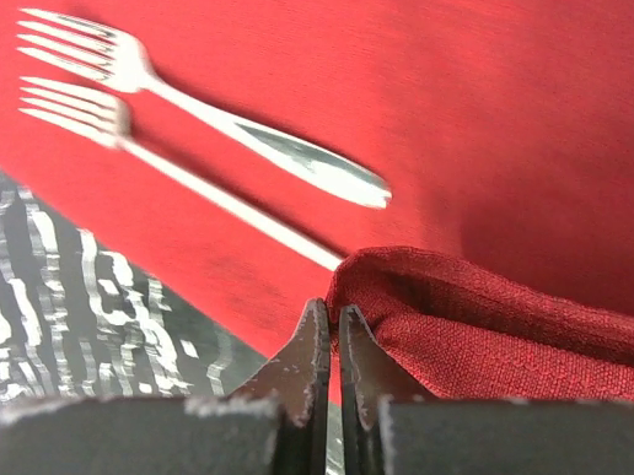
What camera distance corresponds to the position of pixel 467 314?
0.477 feet

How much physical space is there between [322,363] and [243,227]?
0.437ft

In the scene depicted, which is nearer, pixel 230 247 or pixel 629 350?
pixel 629 350

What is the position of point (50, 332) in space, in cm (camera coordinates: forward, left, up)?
(35.2, 19.2, -6.8)

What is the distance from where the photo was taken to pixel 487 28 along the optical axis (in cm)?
14.9

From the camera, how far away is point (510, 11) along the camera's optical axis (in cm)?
14.5

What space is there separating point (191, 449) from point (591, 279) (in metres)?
0.15

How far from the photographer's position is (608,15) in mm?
132

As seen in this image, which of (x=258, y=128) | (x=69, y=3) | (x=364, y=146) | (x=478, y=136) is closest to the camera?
(x=478, y=136)

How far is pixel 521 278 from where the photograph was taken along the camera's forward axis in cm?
16.1

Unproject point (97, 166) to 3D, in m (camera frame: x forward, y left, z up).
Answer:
(0.261, 0.116, 0.038)

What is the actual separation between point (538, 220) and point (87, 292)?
0.899ft

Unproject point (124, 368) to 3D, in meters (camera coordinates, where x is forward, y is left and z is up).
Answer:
(0.313, 0.124, -0.085)

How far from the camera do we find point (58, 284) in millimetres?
330

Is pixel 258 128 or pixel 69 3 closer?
pixel 258 128

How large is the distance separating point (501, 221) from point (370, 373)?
0.10 meters

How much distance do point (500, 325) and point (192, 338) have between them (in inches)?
7.14

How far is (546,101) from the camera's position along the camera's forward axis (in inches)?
5.70

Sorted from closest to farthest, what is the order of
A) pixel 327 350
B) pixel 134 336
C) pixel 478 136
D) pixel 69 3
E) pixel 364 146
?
pixel 327 350, pixel 478 136, pixel 364 146, pixel 69 3, pixel 134 336

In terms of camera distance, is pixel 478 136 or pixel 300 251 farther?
pixel 300 251

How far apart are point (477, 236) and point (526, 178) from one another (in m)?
0.03

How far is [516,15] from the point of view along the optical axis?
0.473 feet

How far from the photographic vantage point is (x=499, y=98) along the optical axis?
0.15 meters
